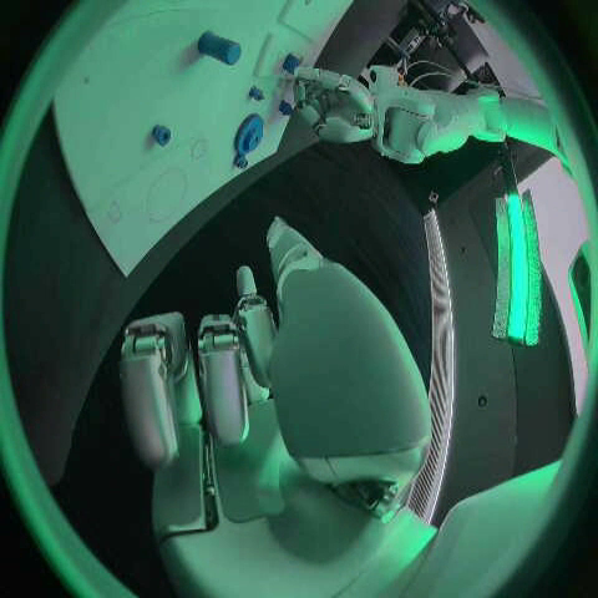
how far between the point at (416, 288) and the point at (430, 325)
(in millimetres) 348 mm
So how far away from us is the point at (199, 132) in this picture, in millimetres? 144 mm
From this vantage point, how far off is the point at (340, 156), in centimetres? 122.2 cm
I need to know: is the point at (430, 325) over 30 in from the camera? Yep
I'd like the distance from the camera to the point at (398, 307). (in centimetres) 105.8 cm
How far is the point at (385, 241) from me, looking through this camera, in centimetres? 118.6 cm
